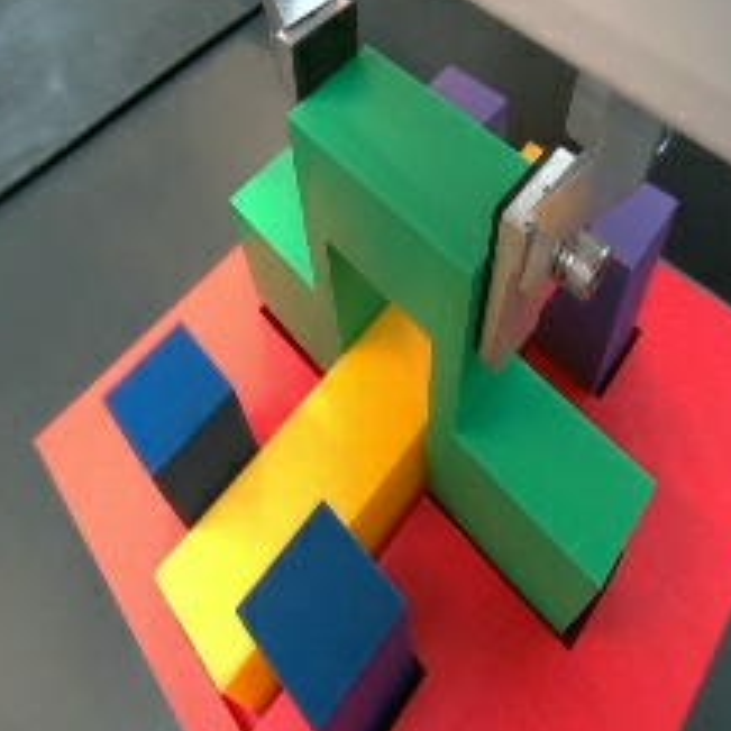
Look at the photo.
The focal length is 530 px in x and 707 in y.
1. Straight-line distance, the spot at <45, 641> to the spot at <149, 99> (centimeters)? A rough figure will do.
31
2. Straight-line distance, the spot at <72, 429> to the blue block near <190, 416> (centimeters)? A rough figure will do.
10
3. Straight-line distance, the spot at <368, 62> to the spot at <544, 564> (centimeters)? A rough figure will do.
12
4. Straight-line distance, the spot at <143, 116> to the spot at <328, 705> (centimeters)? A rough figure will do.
40
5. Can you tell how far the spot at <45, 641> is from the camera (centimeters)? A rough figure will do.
24
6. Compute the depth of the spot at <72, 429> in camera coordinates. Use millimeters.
226
